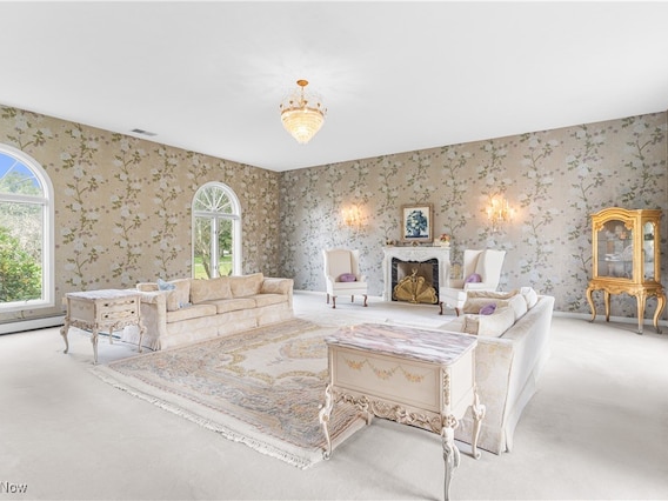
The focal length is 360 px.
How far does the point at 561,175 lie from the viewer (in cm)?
589

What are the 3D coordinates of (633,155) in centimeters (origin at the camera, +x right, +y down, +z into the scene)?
(448, -141, 538)

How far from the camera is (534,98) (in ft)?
15.2

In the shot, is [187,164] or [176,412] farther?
[187,164]

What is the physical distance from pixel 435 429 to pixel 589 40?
12.2ft

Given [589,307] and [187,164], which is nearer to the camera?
[589,307]

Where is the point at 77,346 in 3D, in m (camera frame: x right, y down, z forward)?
(-3.00, 1.12, 4.28)

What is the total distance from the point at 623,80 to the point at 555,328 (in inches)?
125

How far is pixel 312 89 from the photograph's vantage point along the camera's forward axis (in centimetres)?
435

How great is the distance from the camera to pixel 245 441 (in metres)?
2.14

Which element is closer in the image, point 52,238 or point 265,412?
point 265,412

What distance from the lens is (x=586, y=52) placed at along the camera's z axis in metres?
3.50

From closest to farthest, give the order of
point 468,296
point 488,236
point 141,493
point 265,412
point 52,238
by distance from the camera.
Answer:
point 141,493 < point 265,412 < point 468,296 < point 52,238 < point 488,236

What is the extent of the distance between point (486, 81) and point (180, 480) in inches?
181

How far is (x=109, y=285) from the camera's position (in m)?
5.96

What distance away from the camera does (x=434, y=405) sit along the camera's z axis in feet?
5.07

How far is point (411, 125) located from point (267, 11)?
333 cm

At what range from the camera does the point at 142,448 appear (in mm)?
2081

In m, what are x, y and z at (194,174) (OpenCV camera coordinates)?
(-2.79, -1.52, 7.31)

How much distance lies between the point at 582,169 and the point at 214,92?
560 cm

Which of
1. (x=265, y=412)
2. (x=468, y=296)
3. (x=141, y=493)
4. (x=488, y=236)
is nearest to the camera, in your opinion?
(x=141, y=493)

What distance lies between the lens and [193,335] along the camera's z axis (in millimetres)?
4302

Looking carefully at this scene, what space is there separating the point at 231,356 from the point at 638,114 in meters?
6.52
